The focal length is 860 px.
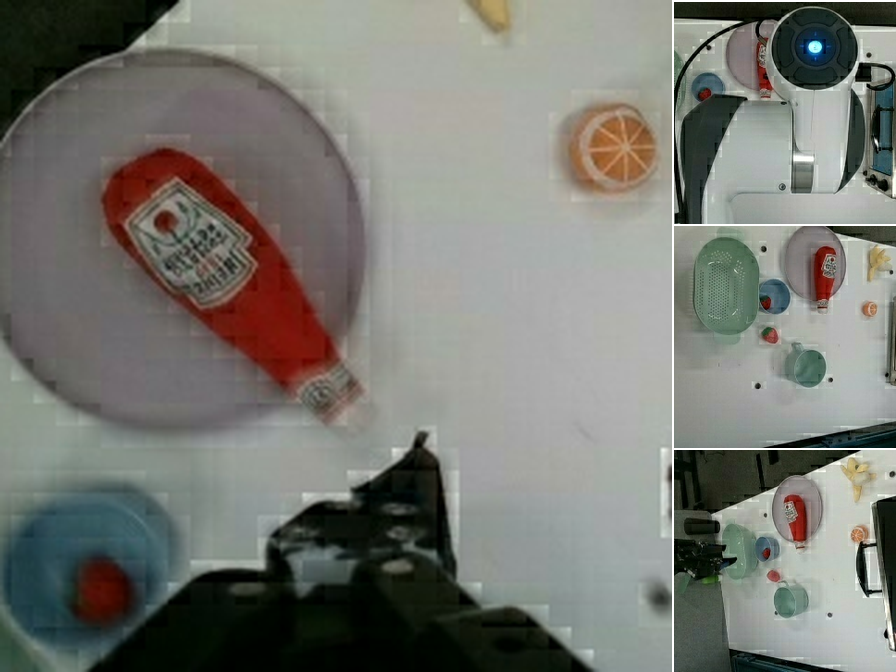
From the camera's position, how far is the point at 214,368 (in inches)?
22.38

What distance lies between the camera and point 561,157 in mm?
562

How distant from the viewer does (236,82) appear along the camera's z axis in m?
0.556

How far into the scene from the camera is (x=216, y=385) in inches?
22.36

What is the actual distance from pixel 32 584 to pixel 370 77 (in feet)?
1.284

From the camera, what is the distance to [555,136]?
0.562 m

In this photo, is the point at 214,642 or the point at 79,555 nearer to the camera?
the point at 214,642

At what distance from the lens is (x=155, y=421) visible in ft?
1.872

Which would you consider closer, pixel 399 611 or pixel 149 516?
pixel 399 611

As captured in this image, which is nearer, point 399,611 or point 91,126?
point 399,611

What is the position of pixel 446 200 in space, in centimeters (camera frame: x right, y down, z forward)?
(7.3, -8.9, 56.4)

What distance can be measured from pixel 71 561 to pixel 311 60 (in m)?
0.358

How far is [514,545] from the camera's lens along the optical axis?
563mm

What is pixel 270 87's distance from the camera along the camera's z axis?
21.89 inches

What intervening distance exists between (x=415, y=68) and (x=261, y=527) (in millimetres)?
317

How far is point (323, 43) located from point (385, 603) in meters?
0.510

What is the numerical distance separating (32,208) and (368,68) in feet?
0.758

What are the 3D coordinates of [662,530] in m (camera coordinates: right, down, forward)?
(0.215, 0.128, 0.559)

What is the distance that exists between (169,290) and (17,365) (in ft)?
0.378

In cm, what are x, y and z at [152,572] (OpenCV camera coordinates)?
(-11.7, 15.2, 56.7)

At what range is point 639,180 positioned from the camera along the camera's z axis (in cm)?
55.6
